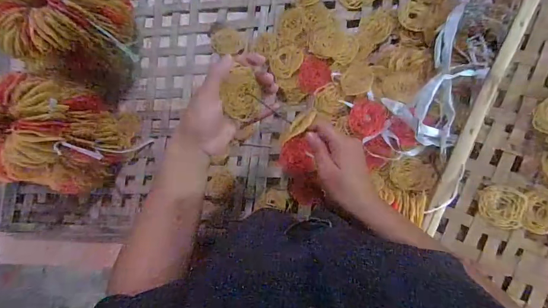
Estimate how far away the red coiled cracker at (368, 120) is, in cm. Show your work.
Endpoints: (347, 118), (388, 118)
Real size ≈ 7.4 cm
Apparent size = 388 − 347 = 41 px
Focal length ≈ 340 px
Depth = focal length × real size ÷ apparent size = 340 × 7.4 ÷ 41 = 61.4 cm
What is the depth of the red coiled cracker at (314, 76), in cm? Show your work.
Endpoints: (311, 53), (311, 94)
Real size ≈ 7.6 cm
Apparent size = 94 − 53 = 41 px
Depth = focal length × real size ÷ apparent size = 340 × 7.6 ÷ 41 = 63.0 cm
